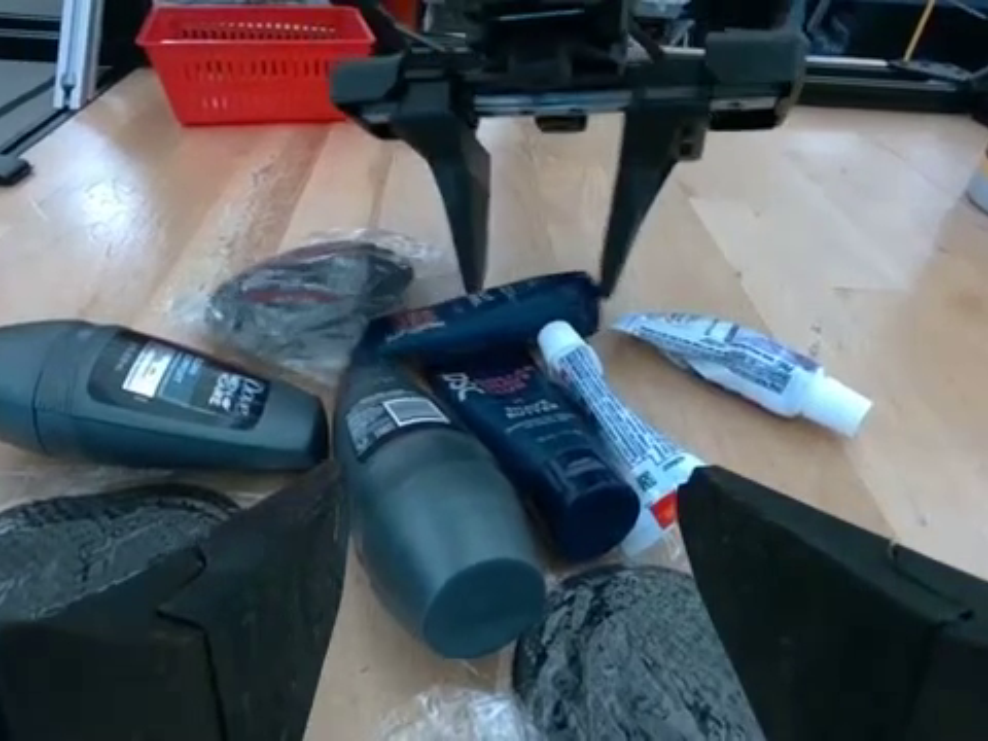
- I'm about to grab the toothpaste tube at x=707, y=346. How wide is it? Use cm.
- 2.4 centimeters
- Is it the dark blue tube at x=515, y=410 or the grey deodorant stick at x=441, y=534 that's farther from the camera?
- the dark blue tube
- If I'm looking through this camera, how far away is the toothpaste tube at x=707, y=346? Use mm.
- 261 millimeters
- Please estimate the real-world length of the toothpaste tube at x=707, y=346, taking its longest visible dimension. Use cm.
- 8.9 centimeters
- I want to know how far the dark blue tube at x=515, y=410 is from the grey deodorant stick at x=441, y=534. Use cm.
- 7.3 centimeters
